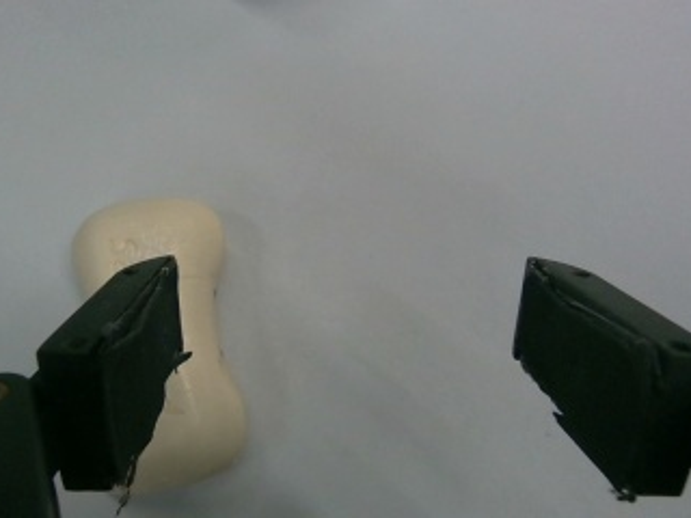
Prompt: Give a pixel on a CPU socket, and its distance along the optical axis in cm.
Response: not found

Prompt: How far off is point <612, 147> from whoever took this picture? Report lengths in cm.
Response: 21.9

Prompt: Find the distance between point <374, 46> and point <275, 264>. Report lengths in cm.
Response: 11.5

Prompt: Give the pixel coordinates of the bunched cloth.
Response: bunched cloth not found

